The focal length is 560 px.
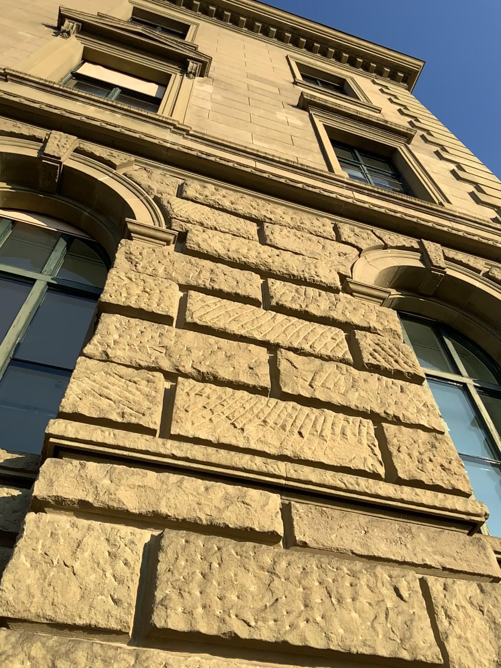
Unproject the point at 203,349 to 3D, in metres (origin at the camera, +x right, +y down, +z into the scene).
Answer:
(-0.30, 0.14, 3.58)

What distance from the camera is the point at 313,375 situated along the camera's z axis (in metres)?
3.71

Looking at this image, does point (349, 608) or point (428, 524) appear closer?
point (349, 608)

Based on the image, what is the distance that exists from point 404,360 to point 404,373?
14cm

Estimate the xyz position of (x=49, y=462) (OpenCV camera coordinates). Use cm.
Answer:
(-93, 62, 257)

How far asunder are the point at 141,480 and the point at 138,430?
301mm

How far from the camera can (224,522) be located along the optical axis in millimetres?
2582

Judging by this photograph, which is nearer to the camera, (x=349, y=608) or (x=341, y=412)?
(x=349, y=608)

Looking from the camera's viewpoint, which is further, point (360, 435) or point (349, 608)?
point (360, 435)

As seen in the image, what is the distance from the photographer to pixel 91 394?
2.95 metres

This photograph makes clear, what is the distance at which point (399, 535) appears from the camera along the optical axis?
9.50 ft

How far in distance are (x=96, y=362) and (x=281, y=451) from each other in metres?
1.16

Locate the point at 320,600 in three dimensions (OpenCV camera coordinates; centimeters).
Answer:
(31, 117, 239)

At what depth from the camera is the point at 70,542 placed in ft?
7.53

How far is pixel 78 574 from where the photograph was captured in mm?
2197

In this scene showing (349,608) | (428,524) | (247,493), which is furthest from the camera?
(428,524)

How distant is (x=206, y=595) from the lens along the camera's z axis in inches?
88.7

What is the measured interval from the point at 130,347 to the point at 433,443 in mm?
1965

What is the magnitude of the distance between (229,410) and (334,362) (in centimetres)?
102

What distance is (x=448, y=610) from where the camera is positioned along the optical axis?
2580mm

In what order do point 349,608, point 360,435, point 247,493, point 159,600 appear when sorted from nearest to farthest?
point 159,600 → point 349,608 → point 247,493 → point 360,435

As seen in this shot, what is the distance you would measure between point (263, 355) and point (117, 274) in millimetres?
1212

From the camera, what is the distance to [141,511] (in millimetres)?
2498
